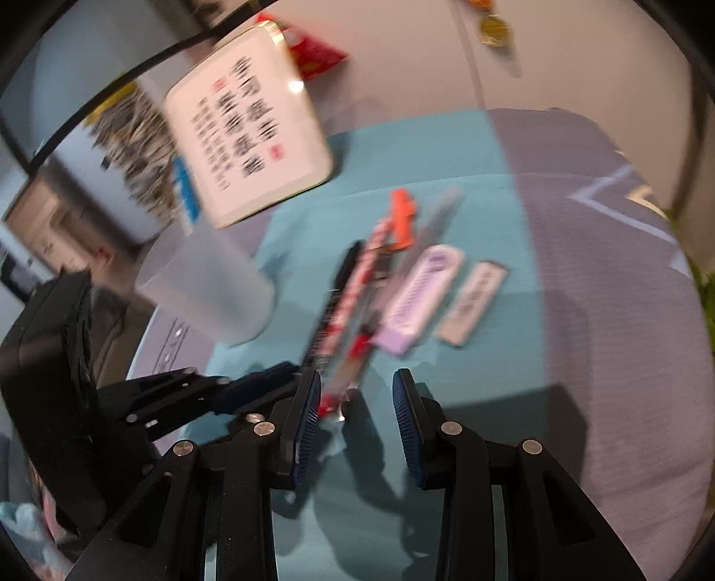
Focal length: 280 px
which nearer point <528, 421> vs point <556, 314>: point <528, 421>
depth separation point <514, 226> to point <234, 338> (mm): 29
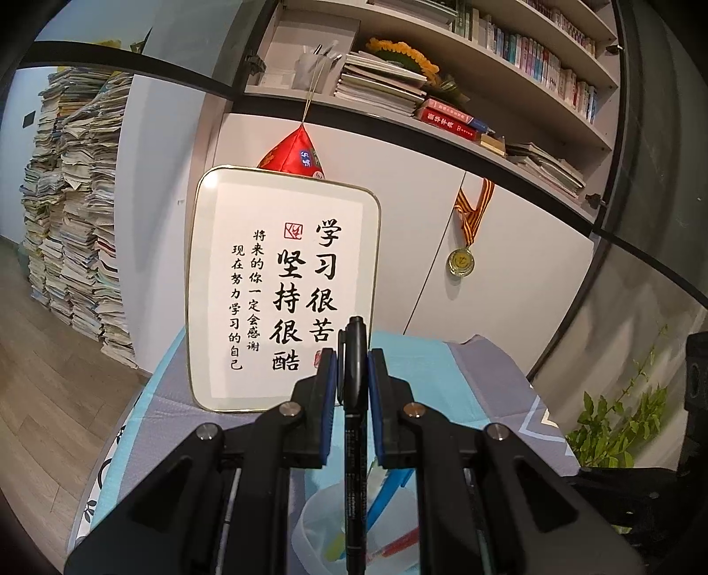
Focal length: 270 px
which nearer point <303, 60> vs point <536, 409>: point <536, 409>
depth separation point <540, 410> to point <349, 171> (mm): 146
